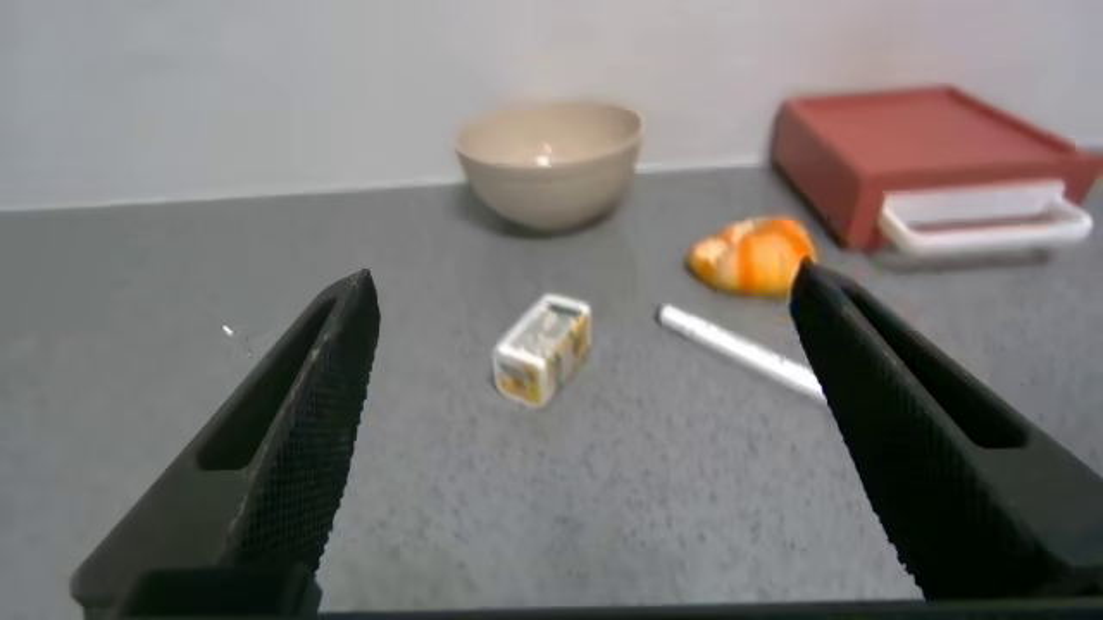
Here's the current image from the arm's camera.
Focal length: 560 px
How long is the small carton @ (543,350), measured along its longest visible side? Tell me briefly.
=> Looks like 9.0 cm.
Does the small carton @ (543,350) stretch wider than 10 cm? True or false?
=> False
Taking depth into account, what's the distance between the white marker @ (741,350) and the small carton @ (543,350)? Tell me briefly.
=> Roughly 14.8 cm in a straight line.
